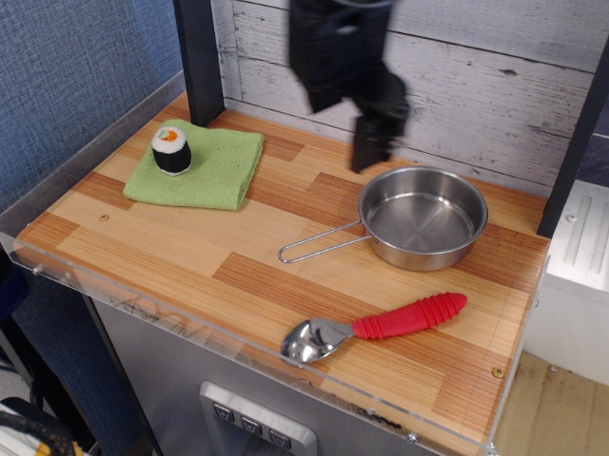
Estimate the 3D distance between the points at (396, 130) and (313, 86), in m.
0.050
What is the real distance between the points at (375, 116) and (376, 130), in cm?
0.8
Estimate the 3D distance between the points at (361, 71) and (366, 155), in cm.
4.8
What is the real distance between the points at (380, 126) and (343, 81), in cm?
3.2
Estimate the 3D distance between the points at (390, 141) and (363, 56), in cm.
4.7
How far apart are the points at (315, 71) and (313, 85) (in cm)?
1.0
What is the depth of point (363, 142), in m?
0.324
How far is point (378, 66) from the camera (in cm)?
31.5
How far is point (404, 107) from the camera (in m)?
0.299
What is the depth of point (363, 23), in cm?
28.5
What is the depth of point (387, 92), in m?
0.305
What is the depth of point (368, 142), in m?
0.321
